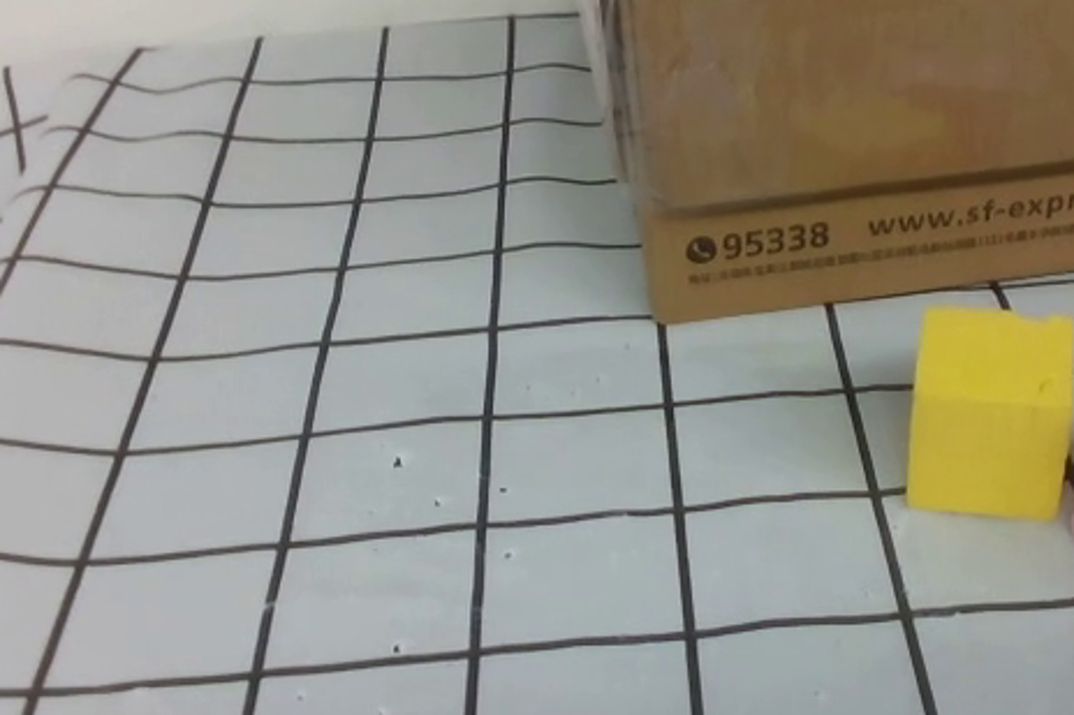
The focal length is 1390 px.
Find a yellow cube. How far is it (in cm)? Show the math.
Position in the image: (987, 415)
Opposite edges: (983, 514), (999, 311)
Size in pixels = √((999 - 983)² + (514 - 311)²) = 204 px
True size ≈ 4.9 cm
Distance from the camera = focal length × true size / size in pixels = 1390 × 4.9 / 204 = 33.4 cm
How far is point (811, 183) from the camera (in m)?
0.376
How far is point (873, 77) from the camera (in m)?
0.355
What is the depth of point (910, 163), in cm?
37.6
